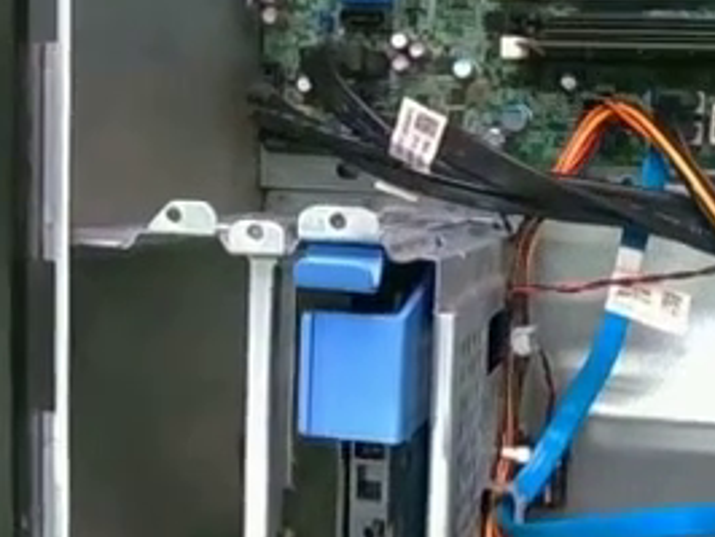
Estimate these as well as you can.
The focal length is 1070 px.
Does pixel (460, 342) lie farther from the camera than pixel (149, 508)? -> no
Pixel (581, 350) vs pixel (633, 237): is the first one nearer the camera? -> no
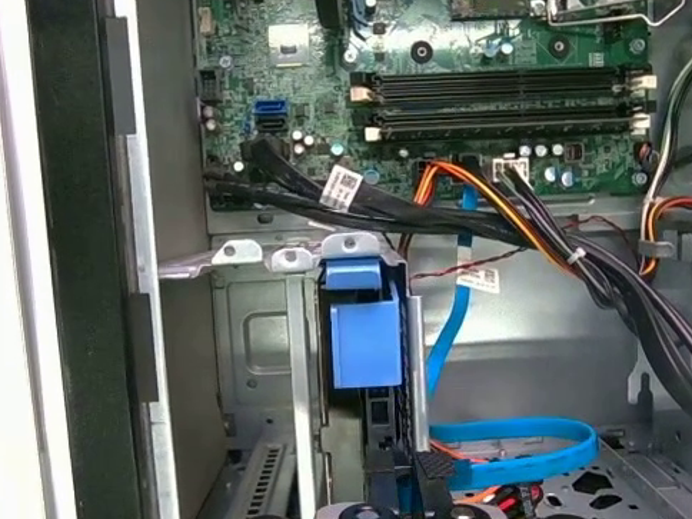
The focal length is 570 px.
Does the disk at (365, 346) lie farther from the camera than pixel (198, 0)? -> no
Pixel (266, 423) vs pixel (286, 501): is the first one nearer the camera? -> no
